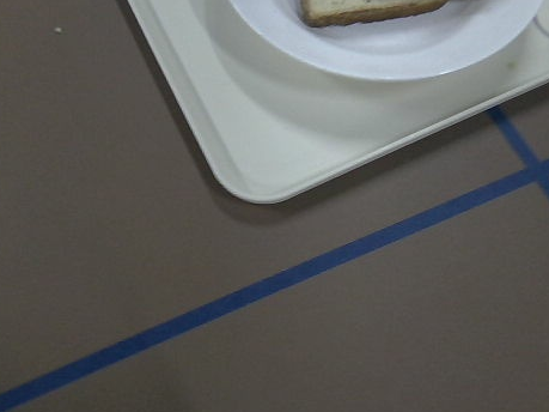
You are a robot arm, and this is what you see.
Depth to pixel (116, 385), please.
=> Approx. 29.2 centimetres.
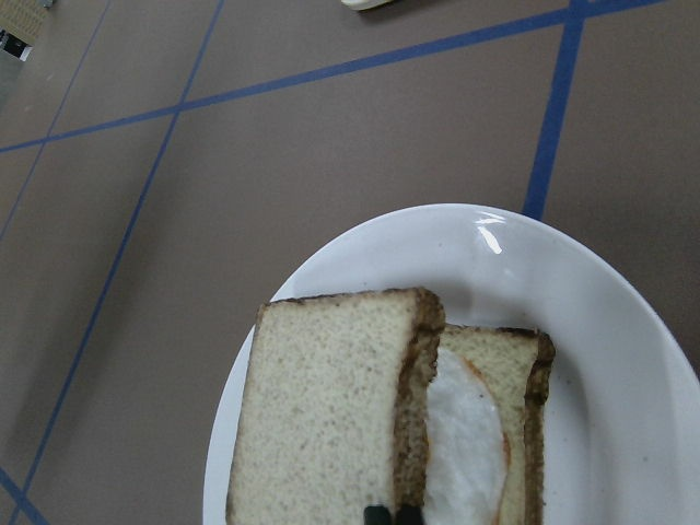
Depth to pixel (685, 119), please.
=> Approx. 21.1 centimetres.
